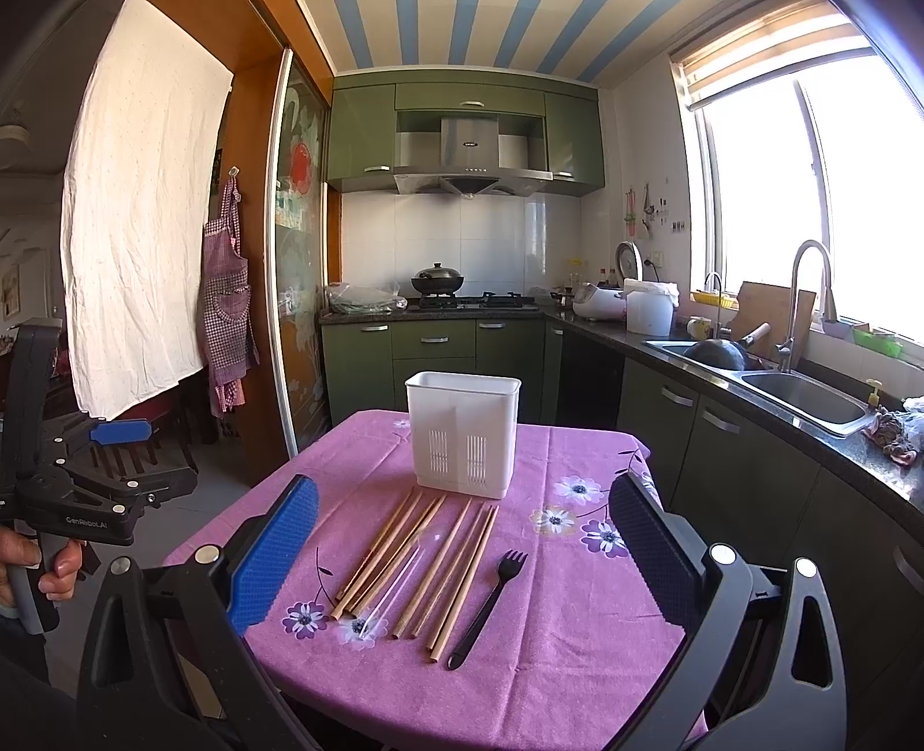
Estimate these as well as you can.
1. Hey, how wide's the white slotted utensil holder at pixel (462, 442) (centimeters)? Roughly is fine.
approximately 14 centimeters
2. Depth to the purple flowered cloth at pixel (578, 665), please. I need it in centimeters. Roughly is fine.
approximately 22 centimeters
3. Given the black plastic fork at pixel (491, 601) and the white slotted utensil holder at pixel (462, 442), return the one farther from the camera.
the white slotted utensil holder
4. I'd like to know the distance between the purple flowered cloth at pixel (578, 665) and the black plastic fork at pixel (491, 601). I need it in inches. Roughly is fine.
approximately 4 inches
